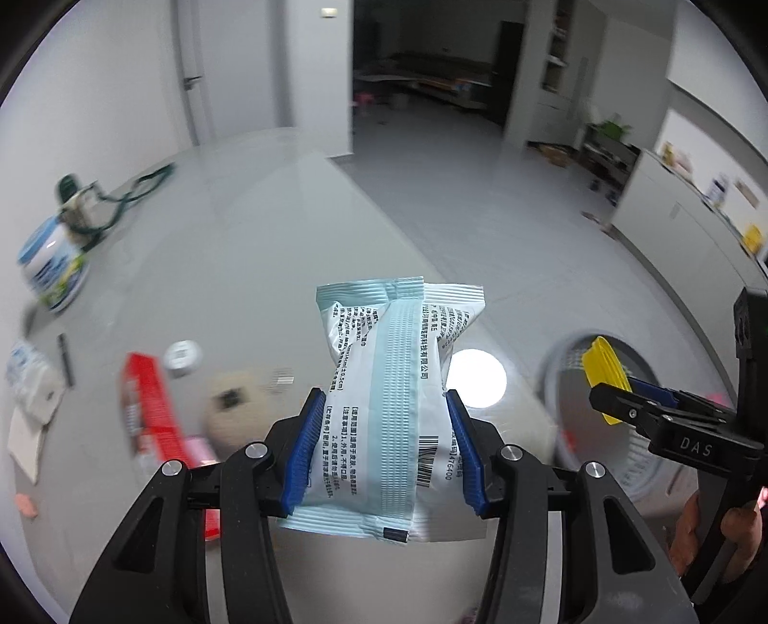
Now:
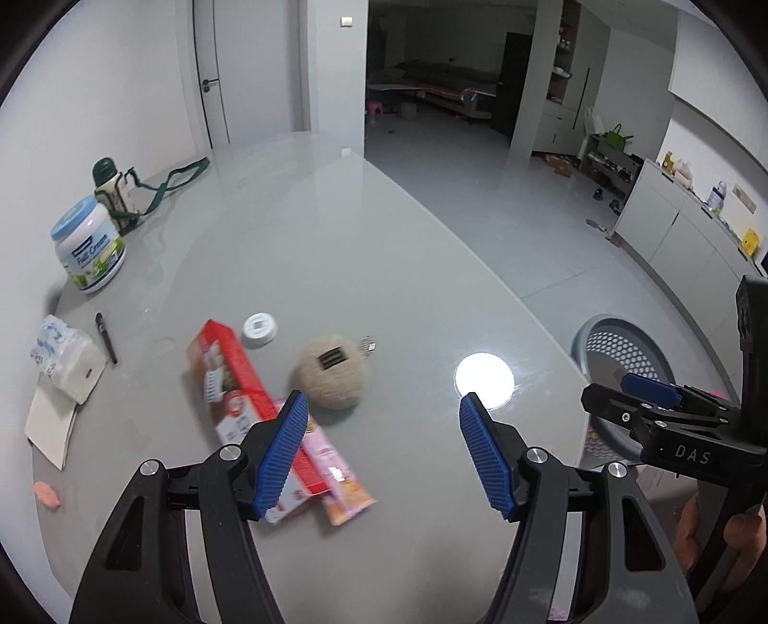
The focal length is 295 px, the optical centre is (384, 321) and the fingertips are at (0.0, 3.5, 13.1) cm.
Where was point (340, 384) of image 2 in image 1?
[236, 429]
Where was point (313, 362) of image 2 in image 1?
[216, 402]
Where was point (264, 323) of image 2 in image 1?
[186, 352]
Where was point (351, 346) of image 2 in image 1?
[256, 385]
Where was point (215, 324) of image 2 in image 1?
[137, 356]
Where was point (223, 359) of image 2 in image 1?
[141, 395]
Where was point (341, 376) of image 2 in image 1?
[239, 419]
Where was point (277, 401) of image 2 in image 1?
[188, 438]
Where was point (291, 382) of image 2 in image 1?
[206, 415]
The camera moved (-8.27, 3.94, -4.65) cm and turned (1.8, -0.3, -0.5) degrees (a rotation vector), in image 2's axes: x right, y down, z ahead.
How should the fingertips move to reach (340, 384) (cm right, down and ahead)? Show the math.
In image 1: (236, 429)
Lens distortion: too large to triangulate
Depth ≈ 25.9 cm
Right of the camera ≈ -4.0 cm
Down from the camera ≈ 5.7 cm
Offset = (right, down, depth) - fingertips = (-4.0, 5.7, 25.9) - (0.0, 3.5, 13.1) = (-4.0, 2.2, 12.8) cm
Between the fingers? no
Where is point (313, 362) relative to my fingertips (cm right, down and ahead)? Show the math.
In image 1: (216, 402)
Lens distortion: too large to triangulate
Depth ≈ 27.0 cm
Right of the camera ≈ -6.7 cm
Down from the camera ≈ 3.8 cm
Offset = (right, down, depth) - fingertips = (-6.7, 3.8, 27.0) - (0.0, 3.5, 13.1) = (-6.7, 0.3, 13.9) cm
Between the fingers? no
